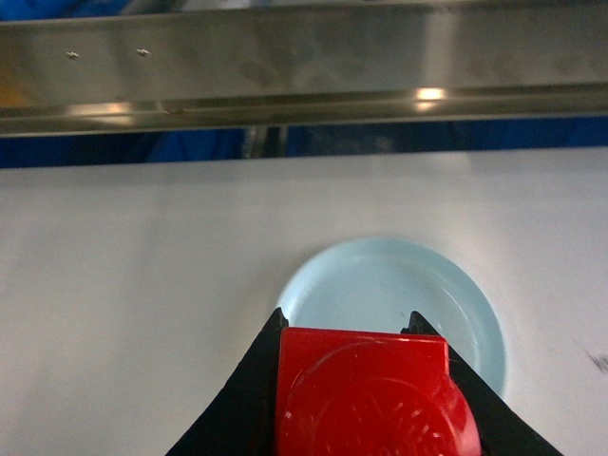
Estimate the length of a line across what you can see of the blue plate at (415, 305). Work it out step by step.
Physical size ≈ 17.0 cm
Edge pixels: (301, 267), (500, 333)
Size in pixels = √((500 − 301)² + (333 − 267)²) = 210 px
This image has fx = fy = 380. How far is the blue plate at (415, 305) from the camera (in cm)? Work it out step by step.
Distance from the camera = focal length × physical size / size in pixels = 380 × 17.0 / 210 = 30.8 cm
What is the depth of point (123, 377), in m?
0.312
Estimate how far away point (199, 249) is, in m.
0.374
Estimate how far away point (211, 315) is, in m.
0.336
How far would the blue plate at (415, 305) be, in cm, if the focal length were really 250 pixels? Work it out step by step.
Distance from the camera = focal length × physical size / size in pixels = 250 × 17.0 / 210 = 20.2 cm
